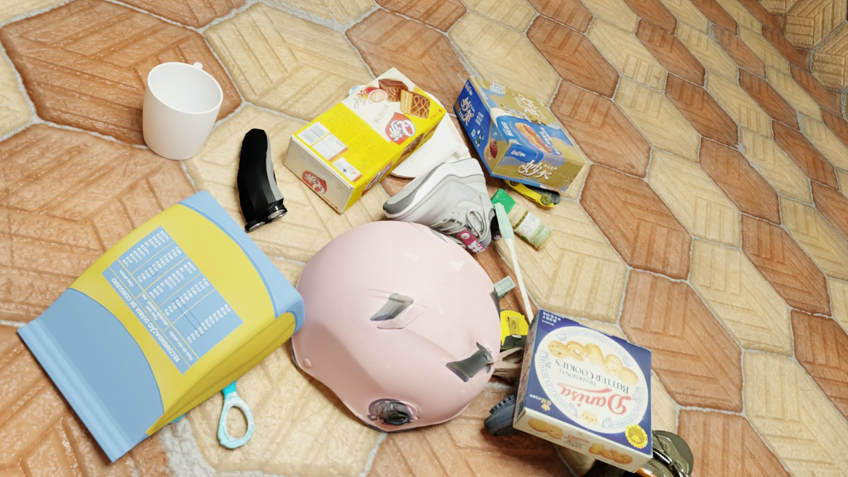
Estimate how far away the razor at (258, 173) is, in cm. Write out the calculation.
Opposite edges: (244, 134), (267, 223)
True size across the line of sight ≈ 11.3 cm
Size in pixels = √((267 - 244)² + (223 - 134)²) = 92 px
Focal length ≈ 610 px
Distance = focal length × true size / size in pixels = 610 × 11.3 / 92 = 74.9 cm
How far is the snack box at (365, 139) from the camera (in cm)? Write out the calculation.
Opposite edges: (305, 184), (418, 87)
True size across the line of sight ≈ 20.9 cm
Size in pixels = √((418 - 305)² + (184 - 87)²) = 149 px
Distance = focal length × true size / size in pixels = 610 × 20.9 / 149 = 85.6 cm
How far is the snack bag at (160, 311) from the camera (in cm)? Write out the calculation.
Opposite edges: (63, 396), (262, 251)
True size across the line of sight ≈ 22.9 cm
Size in pixels = √((262 - 63)² + (396 - 251)²) = 246 px
Distance = focal length × true size / size in pixels = 610 × 22.9 / 246 = 56.8 cm
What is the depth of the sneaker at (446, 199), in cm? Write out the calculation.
Opposite edges: (382, 207), (493, 207)
True size across the line of sight ≈ 15.1 cm
Size in pixels = 493 - 382 = 111 px
Distance = focal length × true size / size in pixels = 610 × 15.1 / 111 = 83.0 cm
